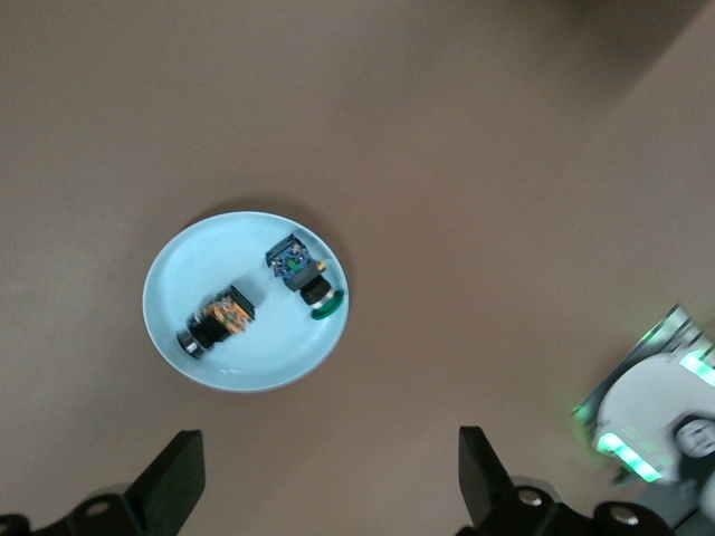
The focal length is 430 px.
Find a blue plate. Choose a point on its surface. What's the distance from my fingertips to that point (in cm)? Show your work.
Where the fingertips would meet: at (333, 436), depth ≈ 16.4 cm
Blue plate: at (217, 254), depth ≈ 39.3 cm
Forward = object depth - fingertip depth = 39.3 - 16.4 = 22.9 cm
Right of the fingertips ≈ -12.0 cm
Down from the fingertips ≈ -7.9 cm
Total distance = sqrt(forward^2 + right^2 + down^2) = sqrt(22.9^2 + (-12.0)^2 + (-7.9)^2) = 27.0 cm
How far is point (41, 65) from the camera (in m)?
0.314
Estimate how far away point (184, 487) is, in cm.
13.4
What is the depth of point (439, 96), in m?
0.388
